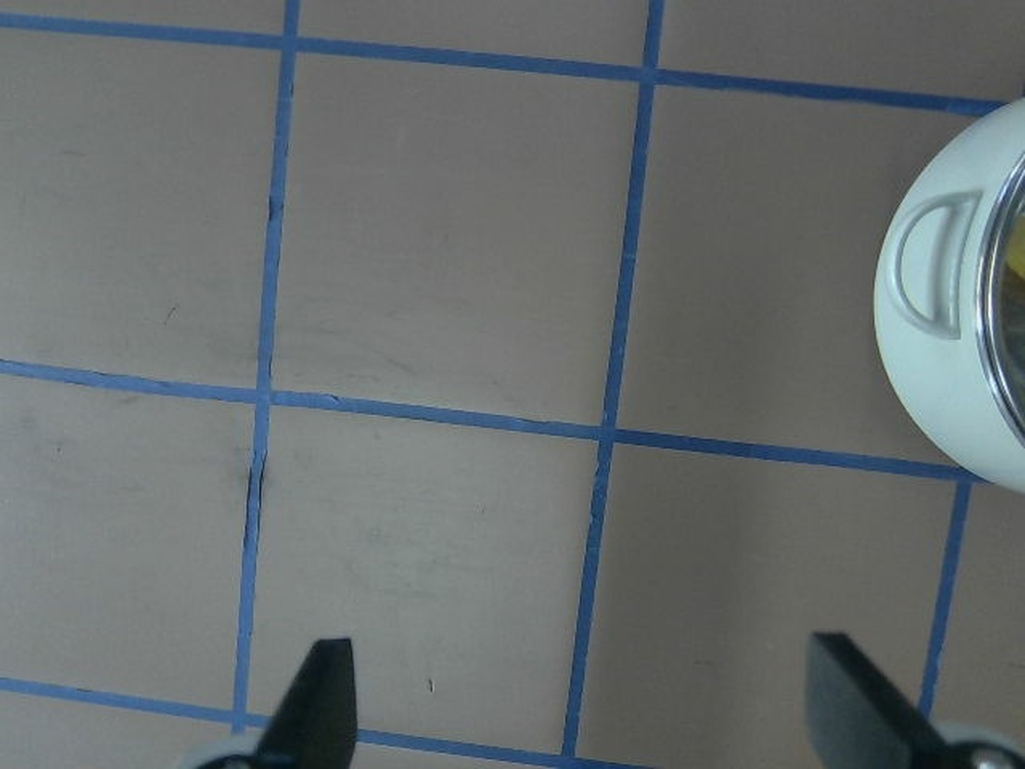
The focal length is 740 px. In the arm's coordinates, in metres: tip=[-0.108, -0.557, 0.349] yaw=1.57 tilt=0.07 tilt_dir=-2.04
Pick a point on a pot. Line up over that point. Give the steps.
Pot: at (952, 260)
Where the gripper would land: (567, 432)
Offset right in the image ≈ 0.193 m
Offset up in the image ≈ 0.103 m
Image right, in the arm's axes = (cos(yaw), sin(yaw)) = (cos(1.57), sin(1.57)) = (0.001, 1.000)
Image up, in the arm's axes = (-sin(yaw), cos(yaw)) = (-1.000, 0.001)
Move = offset right × image right + offset up × image up = 0.193 × (0.001, 1.000) + 0.103 × (-1.000, 0.001) = (-0.103, 0.193) m
Goal = tip + move = (-0.108, -0.557) + (-0.103, 0.193) = (-0.211, -0.364) m
Length of the move = √((-0.103)² + 0.193²) = 0.219 m
Lined up already (within 0.02 m)? 0.219 ≥ 0.02, so no
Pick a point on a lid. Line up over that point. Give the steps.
Lid: at (1001, 308)
Where the gripper would land: (567, 432)
Offset right in the image ≈ 0.209 m
Offset up in the image ≈ 0.078 m
Image right, in the arm's axes = (cos(yaw), sin(yaw)) = (cos(1.57), sin(1.57)) = (0.001, 1.000)
Image up, in the arm's axes = (-sin(yaw), cos(yaw)) = (-1.000, 0.001)
Move = offset right × image right + offset up × image up = 0.209 × (0.001, 1.000) + 0.078 × (-1.000, 0.001) = (-0.078, 0.209) m
Goal = tip + move = (-0.108, -0.557) + (-0.078, 0.209) = (-0.186, -0.348) m
Length of the move = √((-0.078)² + 0.209²) = 0.223 m
Lined up already (within 0.02 m)? 0.223 ≥ 0.02, so no
